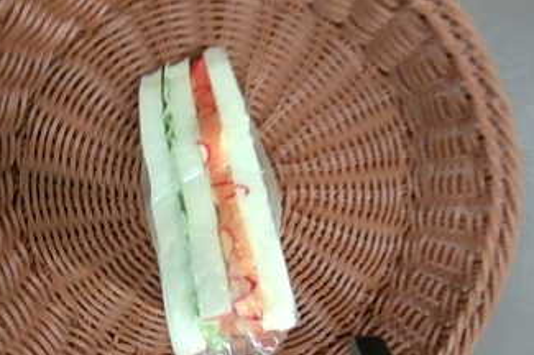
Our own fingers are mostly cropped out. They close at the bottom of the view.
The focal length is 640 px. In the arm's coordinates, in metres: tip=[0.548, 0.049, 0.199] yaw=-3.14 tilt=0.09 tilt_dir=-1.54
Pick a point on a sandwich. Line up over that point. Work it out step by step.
Sandwich: at (214, 209)
Where the gripper would land: (183, 254)
Offset right in the picture ≈ 0.012 m
Offset up in the picture ≈ 0.015 m
Picture right, in the arm's axes = (cos(yaw), sin(yaw)) = (cos(-3.14), sin(-3.14)) = (-1.000, -0.002)
Picture up, in the arm's axes = (-sin(yaw), cos(yaw)) = (0.002, -1.000)
Move = offset right × picture right + offset up × picture up = 0.012 × (-1.000, -0.002) + 0.015 × (0.002, -1.000) = (-0.012, -0.015) m
New position = tip + move = (0.548, 0.049) + (-0.012, -0.015) = (0.536, 0.034) m
Length of the move = √((-0.012)² + (-0.015)²) = 0.019 m
Already lined up (within 0.02 m)? 0.019 < 0.02, so yes
